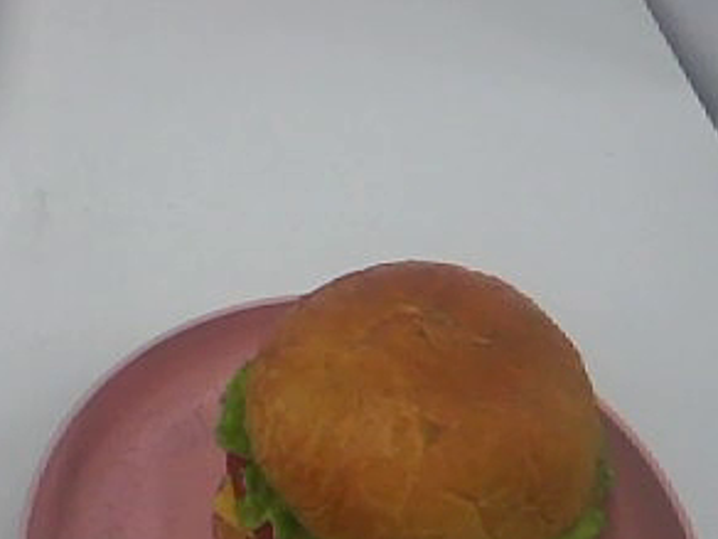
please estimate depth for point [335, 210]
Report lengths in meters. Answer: 0.515 m, roughly.
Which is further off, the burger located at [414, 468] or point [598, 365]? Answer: Point [598, 365] lies farther out.
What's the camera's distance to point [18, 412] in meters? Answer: Looks like 0.425 m.
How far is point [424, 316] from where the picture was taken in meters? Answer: Looks like 0.340 m.
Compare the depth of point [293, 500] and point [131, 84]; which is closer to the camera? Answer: The nearer one is point [293, 500].
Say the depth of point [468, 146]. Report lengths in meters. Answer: Approximately 0.551 m.
